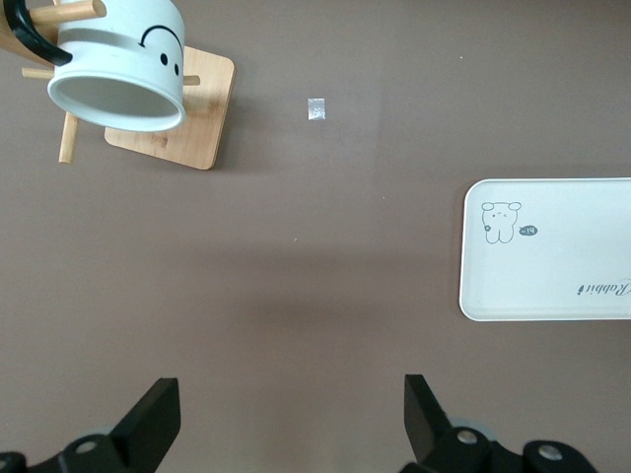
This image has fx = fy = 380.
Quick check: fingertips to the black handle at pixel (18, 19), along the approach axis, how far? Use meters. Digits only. 0.088
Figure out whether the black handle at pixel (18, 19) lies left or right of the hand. left
